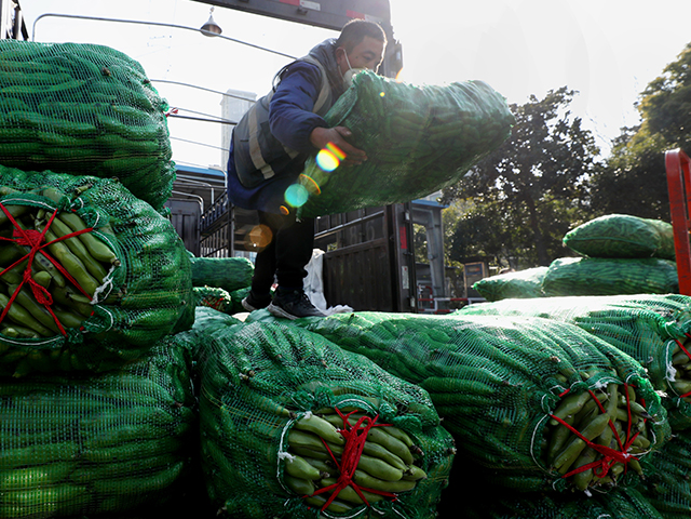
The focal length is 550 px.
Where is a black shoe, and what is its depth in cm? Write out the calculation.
Pixel: (293, 305)
Edges: (271, 302), (324, 315)
Size in pixels = √((324 − 271)² + (315 − 302)²) = 55 px
Physical size ≈ 20.5 cm
Depth = focal length × physical size / size in pixels = 550 × 20.5 / 55 = 205.0 cm
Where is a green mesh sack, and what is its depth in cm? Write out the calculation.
Pixel: (516, 394)
Edges: (254, 313), (655, 446)
Size in pixels = √((655 − 254)² + (446 − 313)²) = 422 px
Physical size ≈ 94.3 cm
Depth = focal length × physical size / size in pixels = 550 × 94.3 / 422 = 122.9 cm
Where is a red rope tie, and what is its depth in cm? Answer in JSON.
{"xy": [27, 277], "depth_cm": 109.1}
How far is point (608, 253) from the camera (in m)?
2.821
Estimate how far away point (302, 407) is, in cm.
109.0
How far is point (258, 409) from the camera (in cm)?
111.6
